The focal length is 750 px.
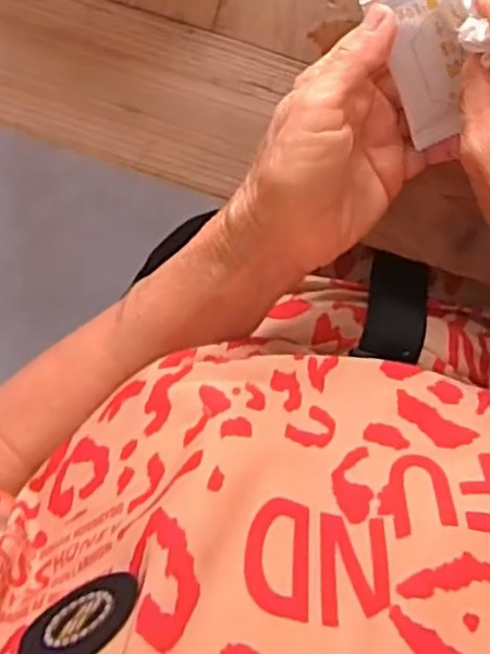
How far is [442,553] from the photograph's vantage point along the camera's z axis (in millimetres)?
256

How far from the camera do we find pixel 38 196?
1.32m

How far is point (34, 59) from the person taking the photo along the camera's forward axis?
0.39 metres

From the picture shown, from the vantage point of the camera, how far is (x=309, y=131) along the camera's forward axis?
301 millimetres

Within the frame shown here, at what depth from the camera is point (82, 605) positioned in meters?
0.26

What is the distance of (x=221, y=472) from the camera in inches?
10.70

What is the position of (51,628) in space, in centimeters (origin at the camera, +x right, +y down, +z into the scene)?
(-5.7, 8.9, 25.9)

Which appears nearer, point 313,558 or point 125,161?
point 313,558

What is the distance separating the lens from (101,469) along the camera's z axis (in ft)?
1.02

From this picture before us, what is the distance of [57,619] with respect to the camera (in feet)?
0.85

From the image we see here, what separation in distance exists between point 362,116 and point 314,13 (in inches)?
2.82

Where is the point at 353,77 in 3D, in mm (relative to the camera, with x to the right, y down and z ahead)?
(45, -105, 301)

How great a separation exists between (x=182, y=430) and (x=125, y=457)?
2.5 centimetres

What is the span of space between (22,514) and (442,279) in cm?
23.8

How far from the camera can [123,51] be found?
38.6 cm

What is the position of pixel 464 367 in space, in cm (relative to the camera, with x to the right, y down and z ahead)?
(11.0, 1.9, 37.6)

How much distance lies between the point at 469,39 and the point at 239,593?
0.736ft

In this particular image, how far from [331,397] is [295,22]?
190 millimetres

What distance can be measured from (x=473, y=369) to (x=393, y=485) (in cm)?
11.0
